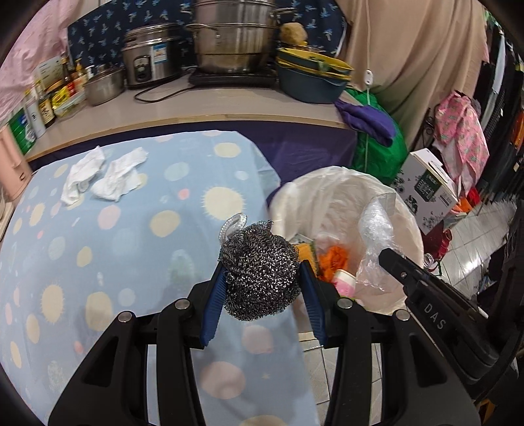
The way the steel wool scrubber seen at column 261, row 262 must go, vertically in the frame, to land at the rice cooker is up.
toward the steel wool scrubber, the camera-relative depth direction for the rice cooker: closer
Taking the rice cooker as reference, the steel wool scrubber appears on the right side in the photo.
